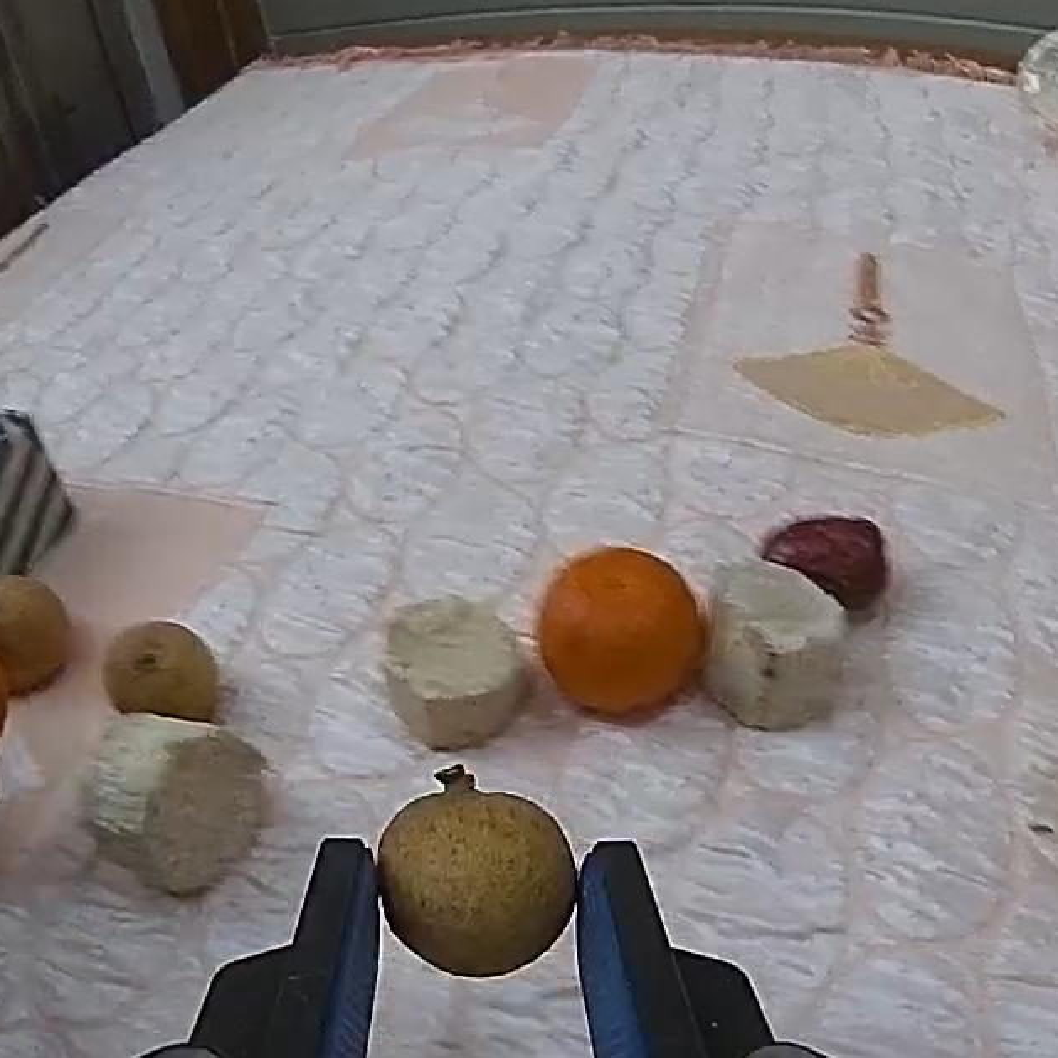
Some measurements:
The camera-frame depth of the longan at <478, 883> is 0.115 metres.
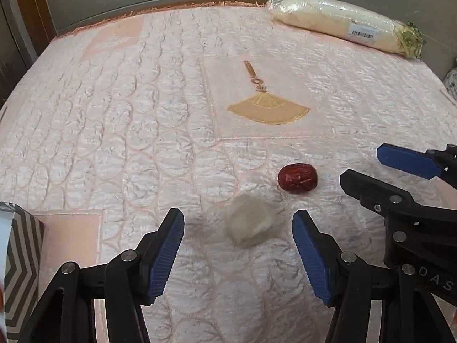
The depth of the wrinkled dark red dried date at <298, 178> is 0.140 metres.
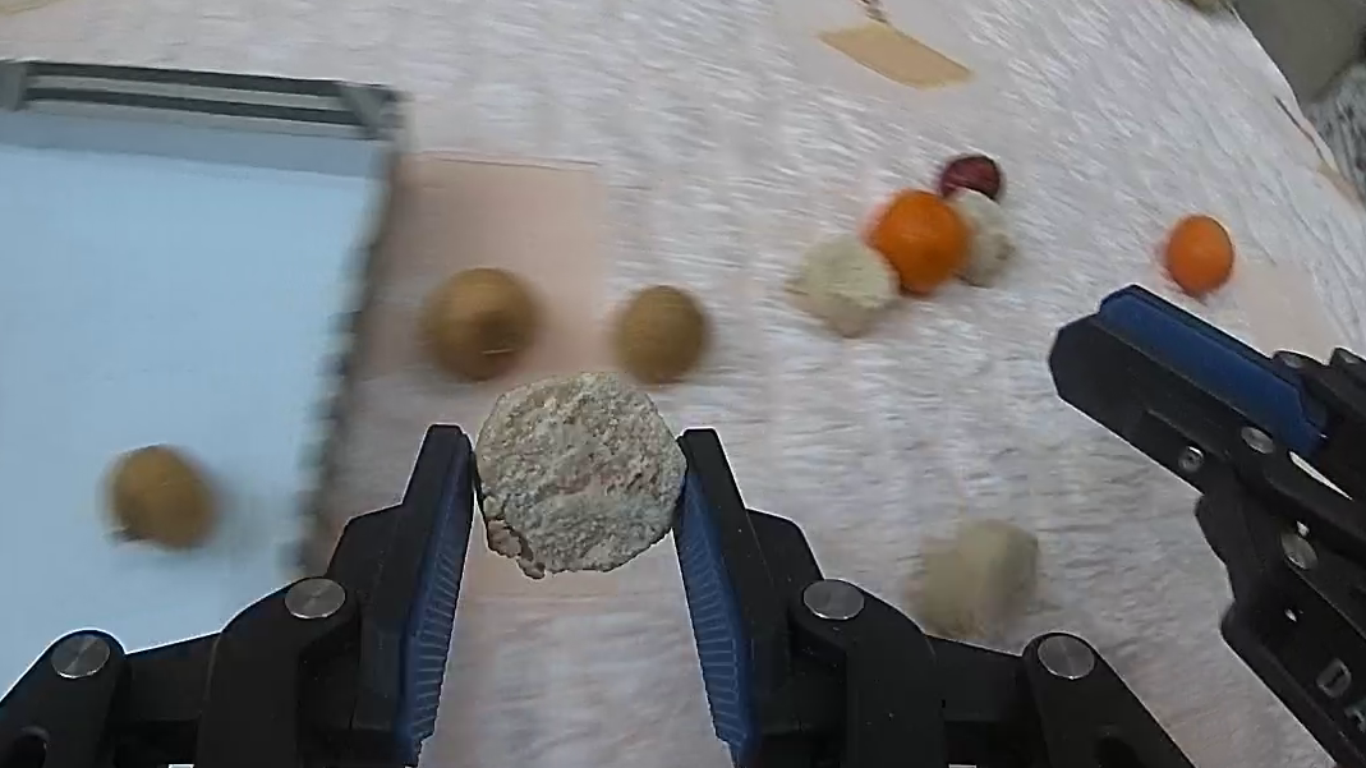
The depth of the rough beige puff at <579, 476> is 0.103 metres.
